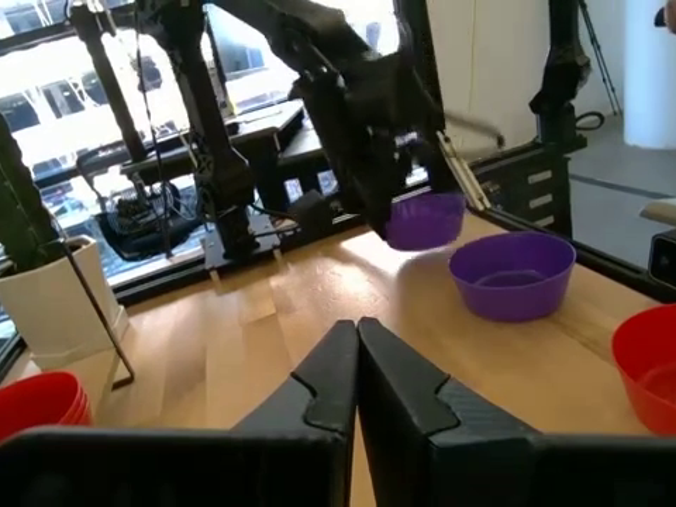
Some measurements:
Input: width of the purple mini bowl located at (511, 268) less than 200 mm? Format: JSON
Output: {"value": true}
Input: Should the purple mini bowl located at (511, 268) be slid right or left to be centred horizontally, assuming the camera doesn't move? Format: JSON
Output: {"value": "left"}
